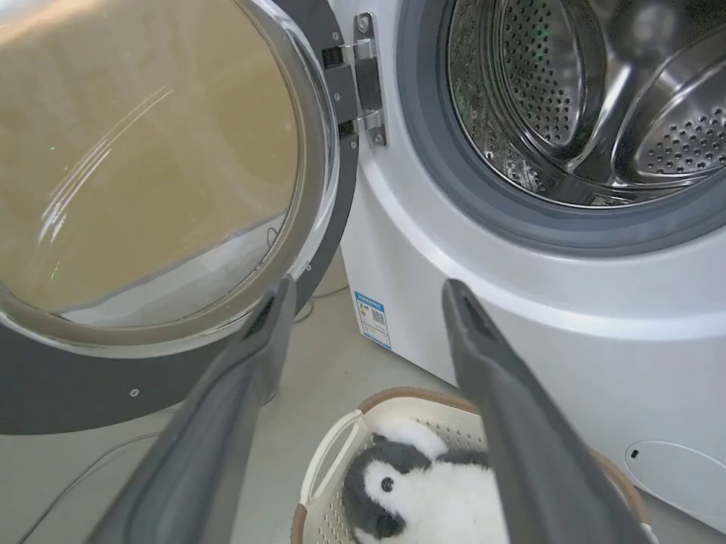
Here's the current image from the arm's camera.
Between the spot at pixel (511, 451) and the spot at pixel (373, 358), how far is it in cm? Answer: 64.9 centimetres
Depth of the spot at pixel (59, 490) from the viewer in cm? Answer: 57.6 centimetres
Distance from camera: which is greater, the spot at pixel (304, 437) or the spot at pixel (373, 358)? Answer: the spot at pixel (373, 358)
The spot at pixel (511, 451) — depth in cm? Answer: 6.8 centimetres
